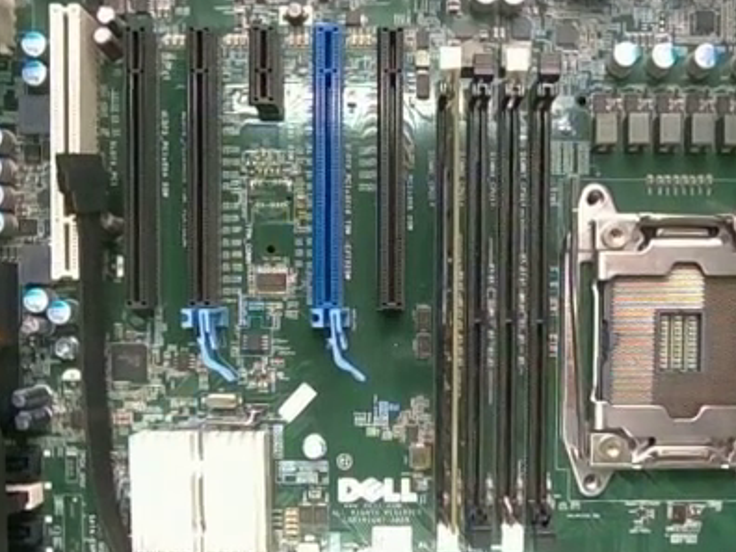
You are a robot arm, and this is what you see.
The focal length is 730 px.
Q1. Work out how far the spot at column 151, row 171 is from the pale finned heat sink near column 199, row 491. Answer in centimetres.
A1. Best guess: 10.7 cm.

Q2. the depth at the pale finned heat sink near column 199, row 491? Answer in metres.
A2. About 0.236 m.

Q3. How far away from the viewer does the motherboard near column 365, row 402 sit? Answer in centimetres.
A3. 24.5 cm.

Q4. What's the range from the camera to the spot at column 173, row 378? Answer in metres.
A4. 0.248 m, roughly.

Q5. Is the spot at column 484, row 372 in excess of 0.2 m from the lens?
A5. Yes.

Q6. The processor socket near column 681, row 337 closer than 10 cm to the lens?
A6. No.

